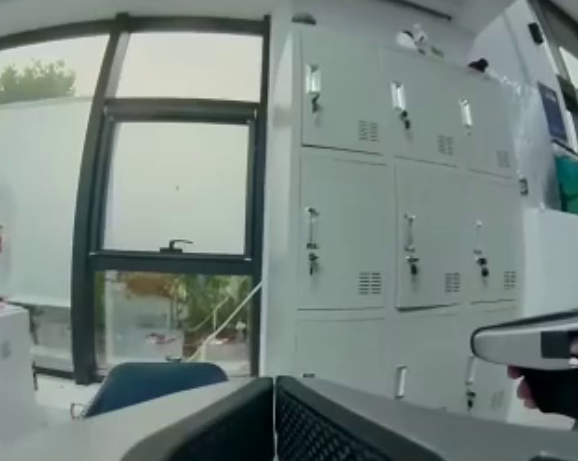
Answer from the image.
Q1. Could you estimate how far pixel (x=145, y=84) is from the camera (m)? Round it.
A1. 1.5

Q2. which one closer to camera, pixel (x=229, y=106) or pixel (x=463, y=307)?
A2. pixel (x=463, y=307)

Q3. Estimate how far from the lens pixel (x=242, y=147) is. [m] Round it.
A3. 1.5

